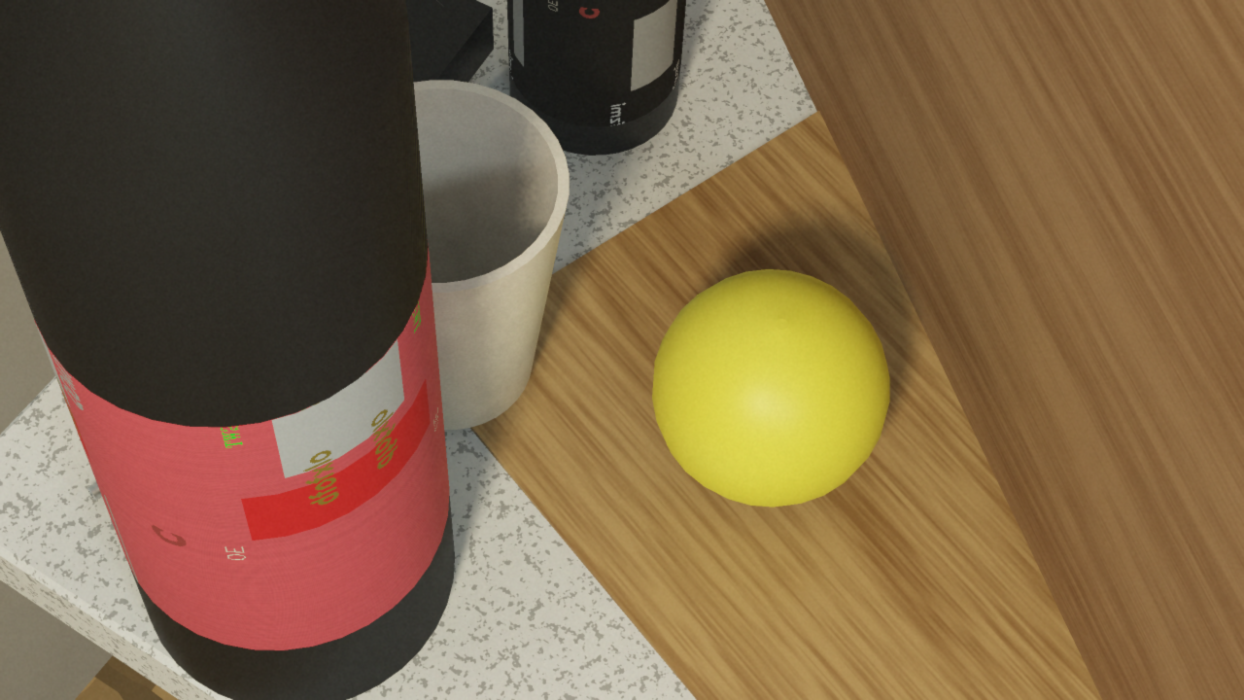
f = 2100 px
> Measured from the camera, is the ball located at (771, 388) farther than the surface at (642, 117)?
nope
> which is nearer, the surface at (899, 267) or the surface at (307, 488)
the surface at (307, 488)
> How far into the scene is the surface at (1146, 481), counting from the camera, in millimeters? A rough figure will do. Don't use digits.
five hundred sixteen millimetres
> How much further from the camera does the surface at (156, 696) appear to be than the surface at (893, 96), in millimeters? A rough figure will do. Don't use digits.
seven hundred thirty-seven millimetres
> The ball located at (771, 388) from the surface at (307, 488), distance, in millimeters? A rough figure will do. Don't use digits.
one hundred forty-one millimetres
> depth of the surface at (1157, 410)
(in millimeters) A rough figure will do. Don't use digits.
four hundred ninety-nine millimetres
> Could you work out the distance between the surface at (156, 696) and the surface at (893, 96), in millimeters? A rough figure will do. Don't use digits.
eight hundred eighty-one millimetres
